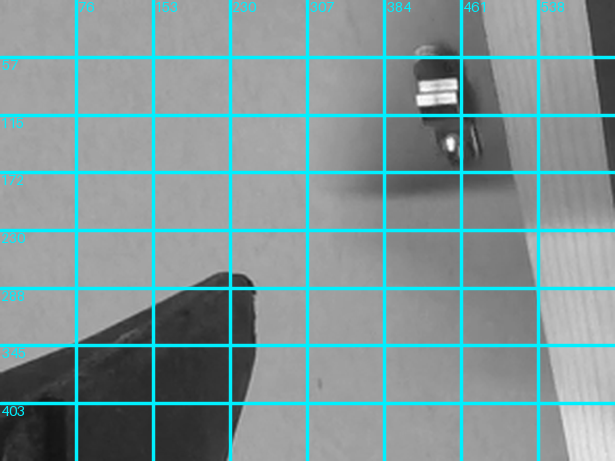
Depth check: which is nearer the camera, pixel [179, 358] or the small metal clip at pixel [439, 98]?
Pixel [179, 358].
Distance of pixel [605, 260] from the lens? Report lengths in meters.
0.150 m, roughly.
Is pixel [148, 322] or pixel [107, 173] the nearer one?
Looks like pixel [148, 322].
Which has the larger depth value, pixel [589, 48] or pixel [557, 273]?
Pixel [557, 273] is farther.
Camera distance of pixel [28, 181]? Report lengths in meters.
Pixel [28, 181] sits about 0.210 m away.
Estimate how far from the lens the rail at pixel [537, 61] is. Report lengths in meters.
0.135 m or so.
